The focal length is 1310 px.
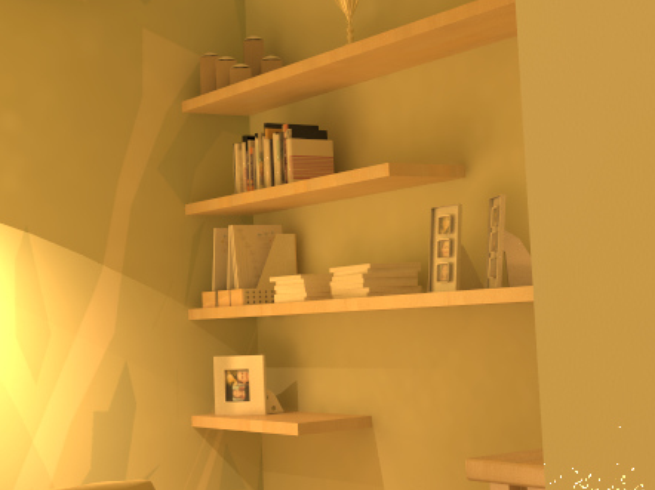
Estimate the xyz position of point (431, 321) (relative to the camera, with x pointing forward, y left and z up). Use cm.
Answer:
(428, -34, -25)

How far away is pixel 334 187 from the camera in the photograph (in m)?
4.24

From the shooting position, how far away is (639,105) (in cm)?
86

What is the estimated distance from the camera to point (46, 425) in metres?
4.71

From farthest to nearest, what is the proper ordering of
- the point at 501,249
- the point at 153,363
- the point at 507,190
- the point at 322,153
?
the point at 153,363
the point at 322,153
the point at 507,190
the point at 501,249

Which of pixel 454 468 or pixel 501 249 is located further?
pixel 454 468

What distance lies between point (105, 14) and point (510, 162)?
5.95ft

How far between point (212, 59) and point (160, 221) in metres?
0.65

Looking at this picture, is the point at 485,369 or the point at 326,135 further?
the point at 326,135

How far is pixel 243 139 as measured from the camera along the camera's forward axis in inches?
192

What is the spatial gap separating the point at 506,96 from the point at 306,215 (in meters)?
1.18

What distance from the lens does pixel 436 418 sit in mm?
4265

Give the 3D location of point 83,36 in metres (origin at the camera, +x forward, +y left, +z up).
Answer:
(4.88, 0.91, 0.78)

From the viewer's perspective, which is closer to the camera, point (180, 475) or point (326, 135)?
point (326, 135)

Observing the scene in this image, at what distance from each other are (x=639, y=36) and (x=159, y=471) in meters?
4.27

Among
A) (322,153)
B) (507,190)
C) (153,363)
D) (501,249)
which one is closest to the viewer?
(501,249)

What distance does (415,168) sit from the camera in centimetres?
402

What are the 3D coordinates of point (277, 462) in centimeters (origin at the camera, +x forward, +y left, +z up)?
(509, 19, -83)

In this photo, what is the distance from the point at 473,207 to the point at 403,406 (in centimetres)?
75

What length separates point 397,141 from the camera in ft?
14.5

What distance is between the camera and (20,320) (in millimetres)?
4682

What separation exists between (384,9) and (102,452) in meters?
1.88

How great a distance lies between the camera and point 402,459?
4420mm
